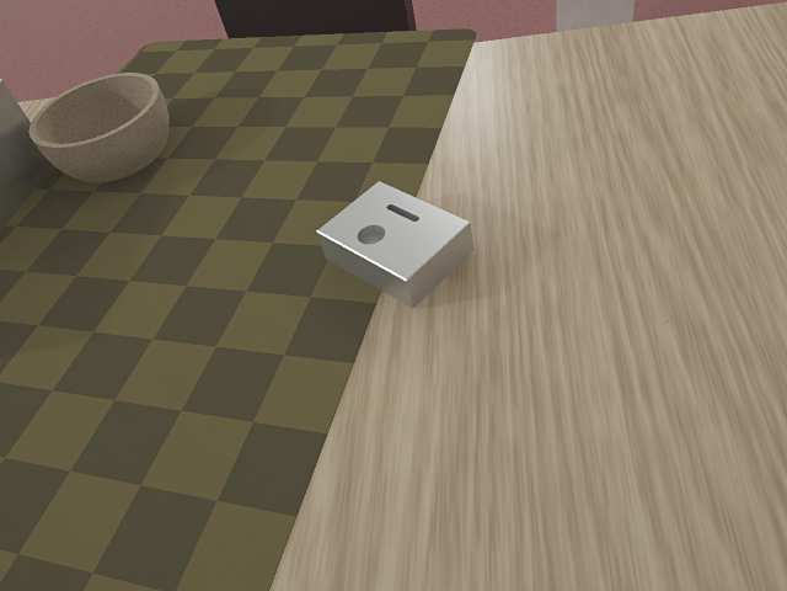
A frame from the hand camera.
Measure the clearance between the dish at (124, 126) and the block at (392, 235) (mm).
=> 172
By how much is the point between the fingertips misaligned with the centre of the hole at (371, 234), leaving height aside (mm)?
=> 229
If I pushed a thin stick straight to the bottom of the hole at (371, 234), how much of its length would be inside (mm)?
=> 6
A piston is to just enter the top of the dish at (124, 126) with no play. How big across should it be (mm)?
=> 83
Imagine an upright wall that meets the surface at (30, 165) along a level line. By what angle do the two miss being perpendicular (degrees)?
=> 90
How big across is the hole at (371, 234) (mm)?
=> 15
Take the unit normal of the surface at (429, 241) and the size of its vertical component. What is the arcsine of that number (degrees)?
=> 90
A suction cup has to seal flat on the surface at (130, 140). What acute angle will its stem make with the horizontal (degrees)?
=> 5
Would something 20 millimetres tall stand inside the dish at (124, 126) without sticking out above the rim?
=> Yes
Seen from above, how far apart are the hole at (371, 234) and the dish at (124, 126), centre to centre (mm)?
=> 246
